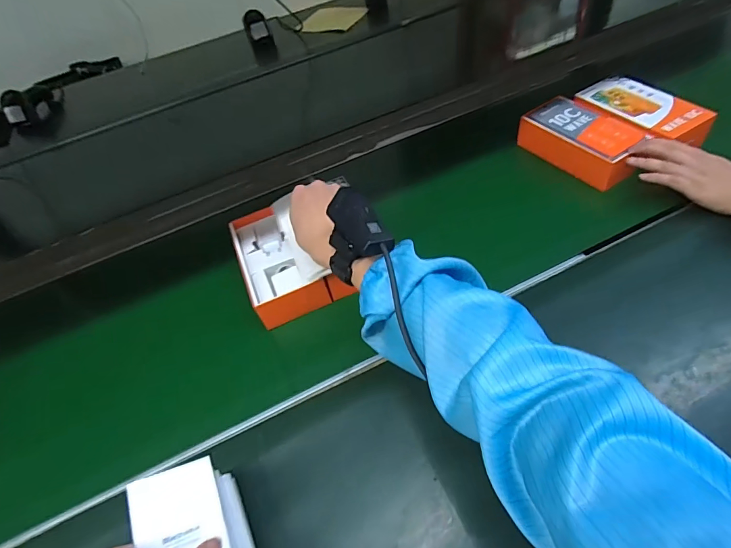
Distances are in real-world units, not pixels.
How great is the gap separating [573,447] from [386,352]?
200mm

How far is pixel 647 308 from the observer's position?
0.50 m

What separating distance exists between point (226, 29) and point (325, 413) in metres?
1.47

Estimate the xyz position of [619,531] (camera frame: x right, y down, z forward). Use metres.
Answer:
(0.114, 0.115, 0.173)

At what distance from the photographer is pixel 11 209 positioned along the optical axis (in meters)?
1.06

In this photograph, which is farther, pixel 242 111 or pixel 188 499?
pixel 242 111

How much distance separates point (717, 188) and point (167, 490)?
738 mm

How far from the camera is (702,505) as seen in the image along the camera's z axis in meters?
0.17

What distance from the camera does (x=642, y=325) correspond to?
0.49 meters

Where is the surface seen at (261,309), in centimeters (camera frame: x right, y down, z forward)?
(-13.1, 4.6, 52.1)

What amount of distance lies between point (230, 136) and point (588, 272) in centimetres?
116.0

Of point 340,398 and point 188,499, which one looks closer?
point 188,499

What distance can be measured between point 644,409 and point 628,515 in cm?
5.3

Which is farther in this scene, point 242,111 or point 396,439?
point 242,111

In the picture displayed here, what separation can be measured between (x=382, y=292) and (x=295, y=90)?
1.13 m

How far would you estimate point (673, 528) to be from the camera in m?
0.16

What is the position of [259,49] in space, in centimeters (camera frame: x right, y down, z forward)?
(-30.8, -65.5, 125.0)

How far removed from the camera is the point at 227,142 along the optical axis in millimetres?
1342

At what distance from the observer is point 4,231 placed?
3.542 feet

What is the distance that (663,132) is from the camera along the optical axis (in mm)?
615

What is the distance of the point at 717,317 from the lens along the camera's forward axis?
0.47 meters

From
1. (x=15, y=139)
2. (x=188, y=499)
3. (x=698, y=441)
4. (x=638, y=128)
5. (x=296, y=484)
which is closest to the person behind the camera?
(x=698, y=441)

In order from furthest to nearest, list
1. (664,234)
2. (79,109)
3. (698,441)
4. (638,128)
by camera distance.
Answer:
1. (79,109)
2. (638,128)
3. (664,234)
4. (698,441)
